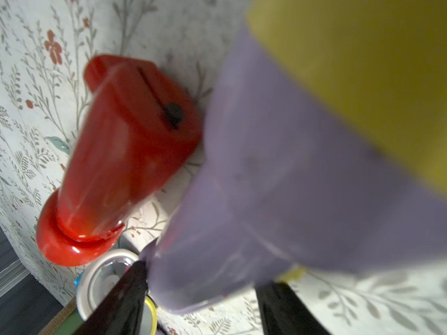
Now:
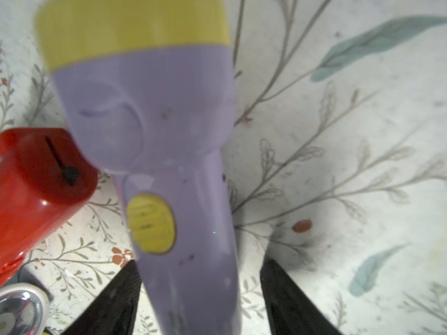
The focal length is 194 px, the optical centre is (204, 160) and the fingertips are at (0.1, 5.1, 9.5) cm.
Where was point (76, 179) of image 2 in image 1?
[181, 118]
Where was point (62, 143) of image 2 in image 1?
[156, 76]
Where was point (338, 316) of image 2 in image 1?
out of view
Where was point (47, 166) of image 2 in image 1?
[146, 100]
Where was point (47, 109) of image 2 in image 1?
[132, 43]
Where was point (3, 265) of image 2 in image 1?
[108, 231]
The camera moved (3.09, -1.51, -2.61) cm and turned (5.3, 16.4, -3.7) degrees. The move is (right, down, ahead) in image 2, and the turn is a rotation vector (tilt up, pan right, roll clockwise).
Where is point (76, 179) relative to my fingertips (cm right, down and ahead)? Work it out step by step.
Same point in image 1: (181, 118)
Lens distortion: small
With the camera's turn undone = (181, 118) rotated by (-5.3, -16.4, 3.7) degrees = (124, 131)
Disparity in x = 124 - 76 = 48 px
Pixels from centre = 124 - 204 = -80 px
Depth = (focal length * move right - pixels from centre * move ahead) / disparity = (194 * 3.09 - (-80) * (-2.61)) / 48 = (599.46 - 208.8) / 48 = 390.66 / 48 = 8.1 cm
Right of the camera = (x - centre x) * depth / focal length = (76 - 204) * 8.1 / 194 = -5.3 cm
Down from the camera = (y - centre y) * depth / focal length = (179 - 160) * 8.1 / 194 = 0.8 cm
Offset = (right, down, depth) - fingertips = (-5.3, 0.8, 8.1) - (0.1, 5.1, 9.5) = (-5.4, -4.3, -1.4) cm
If I closed now, would that point be between the fingertips? no
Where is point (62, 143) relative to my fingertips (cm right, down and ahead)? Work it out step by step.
Same point in image 1: (156, 76)
Lens distortion: small
With the camera's turn undone = (156, 76) rotated by (-5.3, -16.4, 3.7) degrees = (100, 83)
Disparity in y = 83 - 143 = -60 px
Pixels from centre = 83 - 160 = -77 px
Depth = (focal length * move down - pixels from centre * move ahead) / disparity = (194 * (-1.51) - (-77) * (-2.61)) / (-60) = (-292.94 - 200.97) / (-60) = -493.91 / (-60) = 8.2 cm
Right of the camera = (x - centre x) * depth / focal length = (62 - 204) * 8.2 / 194 = -6.0 cm
Down from the camera = (y - centre y) * depth / focal length = (143 - 160) * 8.2 / 194 = -0.7 cm
Offset = (right, down, depth) - fingertips = (-6.0, -0.7, 8.2) - (0.1, 5.1, 9.5) = (-6.1, -5.8, -1.3) cm
If I closed now, would that point be between the fingertips? no
